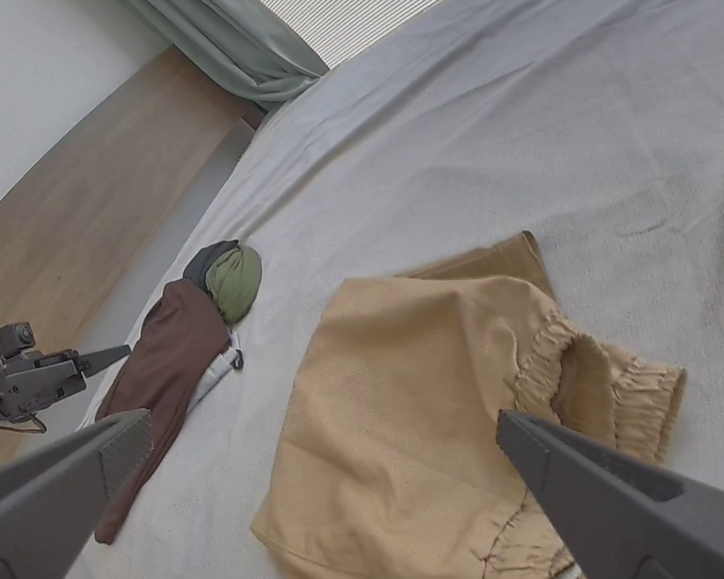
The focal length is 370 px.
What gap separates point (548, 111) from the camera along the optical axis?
13.27 inches

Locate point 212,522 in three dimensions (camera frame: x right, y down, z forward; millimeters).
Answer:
(-140, 236, 324)

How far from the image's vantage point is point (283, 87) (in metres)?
1.194

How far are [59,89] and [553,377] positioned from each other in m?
1.363

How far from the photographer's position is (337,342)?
30.5 cm

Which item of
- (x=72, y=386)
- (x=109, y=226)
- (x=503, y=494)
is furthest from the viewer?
(x=109, y=226)

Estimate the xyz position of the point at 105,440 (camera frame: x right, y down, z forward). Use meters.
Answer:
(-0.057, 0.036, 0.070)

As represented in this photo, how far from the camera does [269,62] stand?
1.141 meters

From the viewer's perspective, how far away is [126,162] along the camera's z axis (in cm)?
94.0

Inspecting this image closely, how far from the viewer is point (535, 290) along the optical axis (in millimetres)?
204

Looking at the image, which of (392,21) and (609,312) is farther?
(392,21)

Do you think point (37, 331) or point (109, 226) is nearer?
point (37, 331)

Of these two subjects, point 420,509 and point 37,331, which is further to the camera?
point 37,331

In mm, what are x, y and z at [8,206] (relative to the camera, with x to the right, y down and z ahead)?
(-911, -182, 686)

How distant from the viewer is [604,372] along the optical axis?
154 mm

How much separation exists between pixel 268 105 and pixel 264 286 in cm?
108.5

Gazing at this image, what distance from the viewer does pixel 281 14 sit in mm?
1067

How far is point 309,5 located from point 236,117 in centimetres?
49.7

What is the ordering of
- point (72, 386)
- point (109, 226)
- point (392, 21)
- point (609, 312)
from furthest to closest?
point (392, 21)
point (109, 226)
point (72, 386)
point (609, 312)

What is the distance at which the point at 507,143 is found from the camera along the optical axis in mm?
354

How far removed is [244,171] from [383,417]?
97.2cm

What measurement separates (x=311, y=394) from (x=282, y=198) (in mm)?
473

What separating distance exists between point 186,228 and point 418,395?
1043 millimetres
